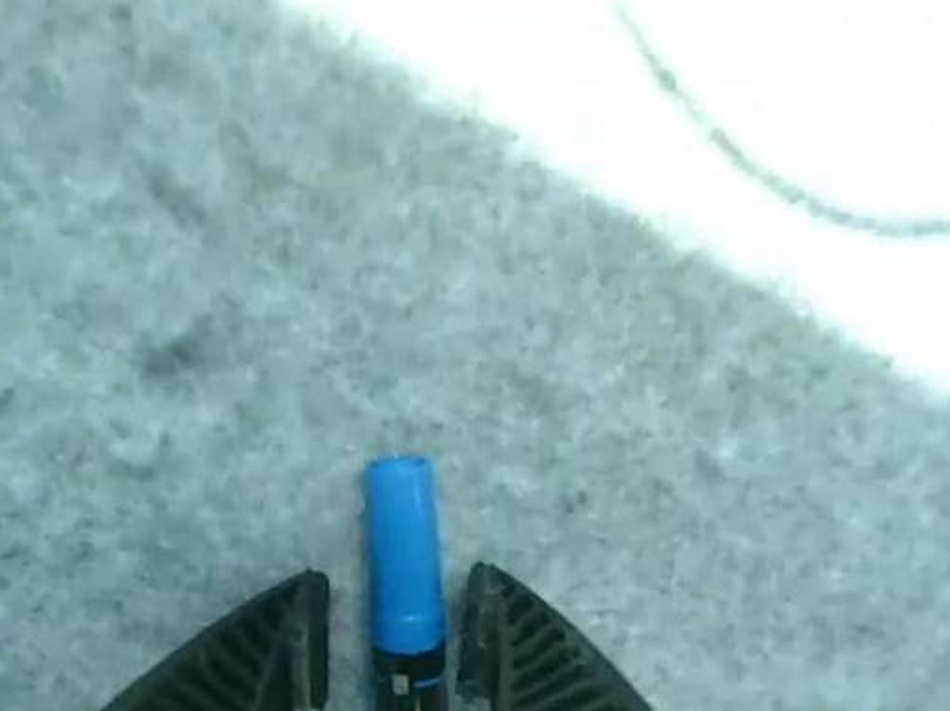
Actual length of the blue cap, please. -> 2.7 cm
